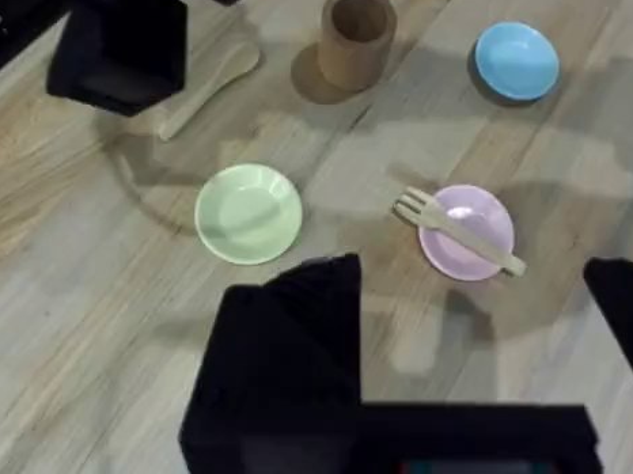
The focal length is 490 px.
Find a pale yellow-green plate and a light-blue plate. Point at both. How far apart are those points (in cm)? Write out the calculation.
Pale yellow-green plate: at (247, 215), depth ≈ 37.9 cm
Light-blue plate: at (516, 59), depth ≈ 45.3 cm
Gap in the image plane ≈ 27.2 cm
Depth gap = 45.3 - 37.9 = 7.4 cm
Total distance = √(gap in the image plane² + depth gap²) = √(27.2² + 7.4²) = 28.2 cm
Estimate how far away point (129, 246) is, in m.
0.365
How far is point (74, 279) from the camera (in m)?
0.353
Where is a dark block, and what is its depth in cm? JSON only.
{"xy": [124, 46], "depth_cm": 19.5}
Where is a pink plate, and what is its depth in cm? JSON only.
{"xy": [478, 205], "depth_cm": 40.6}
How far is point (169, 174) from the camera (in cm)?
38.3
